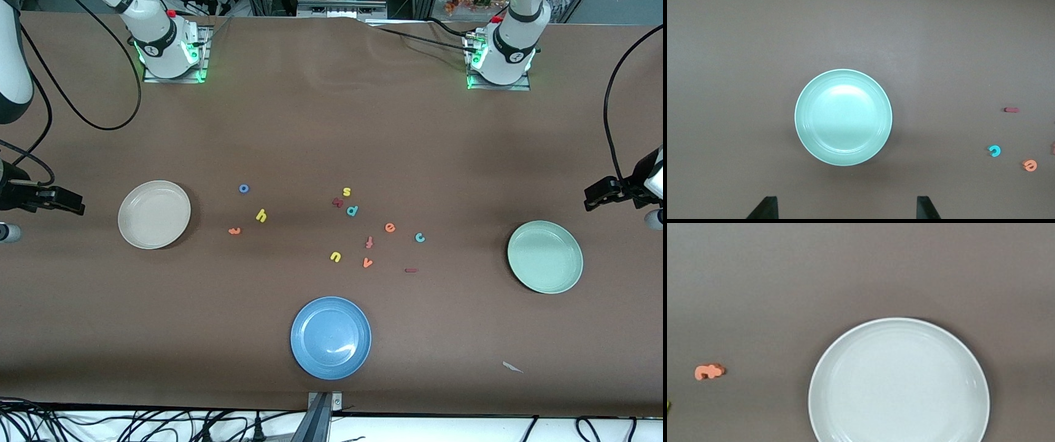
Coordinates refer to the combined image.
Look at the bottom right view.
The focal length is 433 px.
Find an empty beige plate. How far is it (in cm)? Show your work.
Location: (899, 403)
Edge pixels: (808, 403), (989, 403)
Size in pixels = 989 - 808 = 181 px
True size: about 20.0 cm
Distance = focal length * true size / size in pixels = 433 * 20.0 / 181 = 47.8 cm
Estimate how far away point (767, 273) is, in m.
0.47
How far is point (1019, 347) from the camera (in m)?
0.48
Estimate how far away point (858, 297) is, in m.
0.48
